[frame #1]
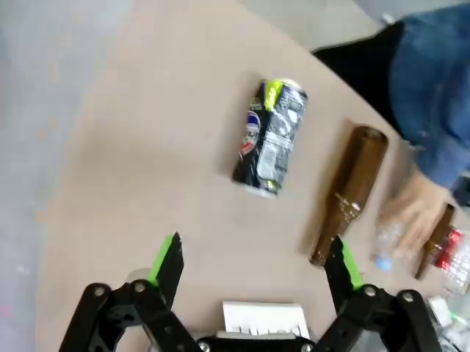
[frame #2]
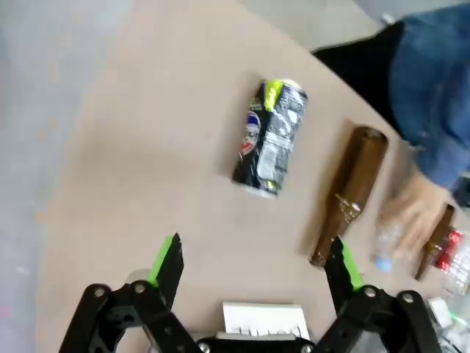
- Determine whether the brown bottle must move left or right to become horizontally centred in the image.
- left
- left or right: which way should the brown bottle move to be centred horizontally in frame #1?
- left
